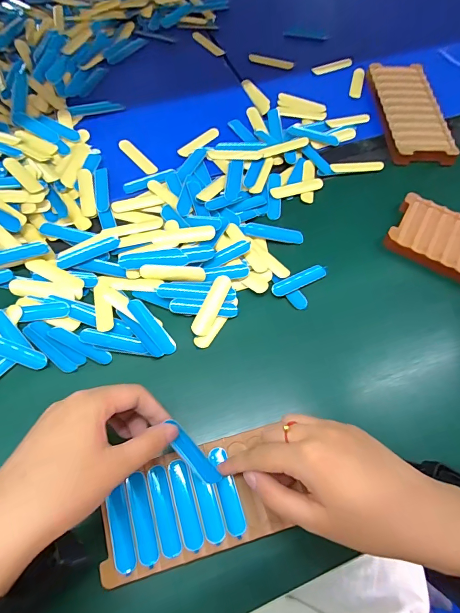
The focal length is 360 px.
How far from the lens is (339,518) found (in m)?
0.199

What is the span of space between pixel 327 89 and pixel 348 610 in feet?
2.081

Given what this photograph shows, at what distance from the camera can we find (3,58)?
513mm

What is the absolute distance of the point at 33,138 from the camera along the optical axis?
1.444 feet

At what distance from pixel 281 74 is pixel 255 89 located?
5.4cm

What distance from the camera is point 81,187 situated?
0.412m

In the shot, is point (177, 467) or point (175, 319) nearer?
point (177, 467)

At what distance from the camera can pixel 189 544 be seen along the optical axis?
23.8 centimetres

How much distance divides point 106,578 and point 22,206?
345 mm

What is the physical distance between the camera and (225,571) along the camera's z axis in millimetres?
239

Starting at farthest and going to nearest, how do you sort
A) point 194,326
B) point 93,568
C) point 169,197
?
point 169,197 > point 194,326 > point 93,568

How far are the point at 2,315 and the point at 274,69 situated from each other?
0.482 m

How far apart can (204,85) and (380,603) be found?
649mm

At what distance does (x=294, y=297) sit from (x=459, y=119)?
0.369 meters

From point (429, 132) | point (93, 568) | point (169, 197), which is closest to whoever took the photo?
point (93, 568)

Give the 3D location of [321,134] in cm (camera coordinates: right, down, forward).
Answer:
(11.1, -20.6, 47.0)

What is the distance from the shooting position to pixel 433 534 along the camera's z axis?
18.9 centimetres

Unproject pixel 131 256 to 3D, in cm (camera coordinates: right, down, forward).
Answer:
(-9.8, -4.8, 36.8)

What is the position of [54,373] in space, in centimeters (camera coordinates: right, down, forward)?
(-15.1, 5.9, 31.0)

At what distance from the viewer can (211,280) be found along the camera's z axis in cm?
35.3

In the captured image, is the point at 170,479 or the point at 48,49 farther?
the point at 48,49

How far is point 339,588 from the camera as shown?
14.21 inches

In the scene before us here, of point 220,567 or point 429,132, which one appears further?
point 429,132
